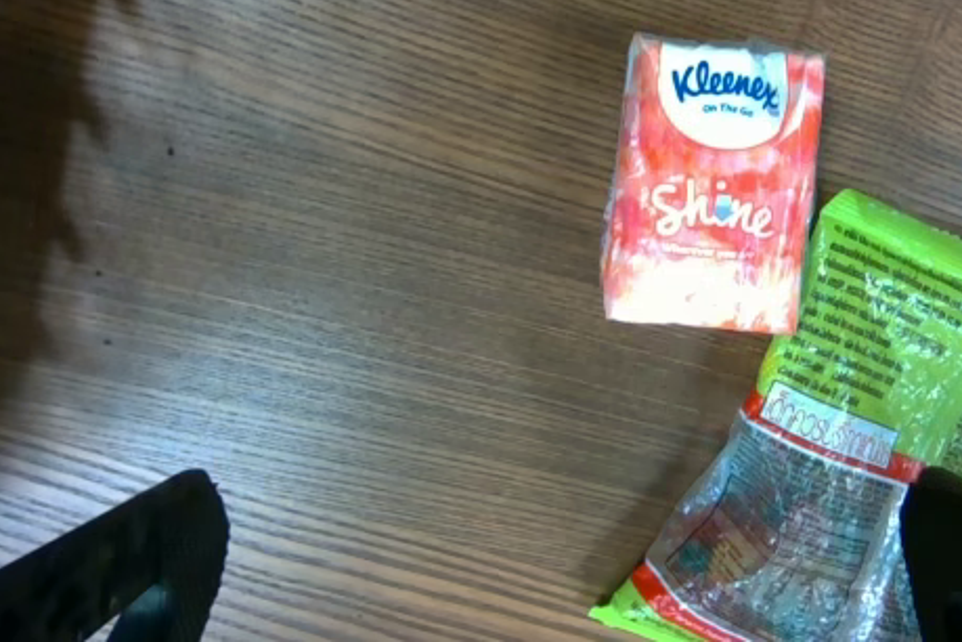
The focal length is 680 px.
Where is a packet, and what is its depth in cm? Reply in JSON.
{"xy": [722, 114], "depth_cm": 17.1}
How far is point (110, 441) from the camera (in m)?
0.222
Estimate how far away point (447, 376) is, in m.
0.220
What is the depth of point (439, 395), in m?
0.221
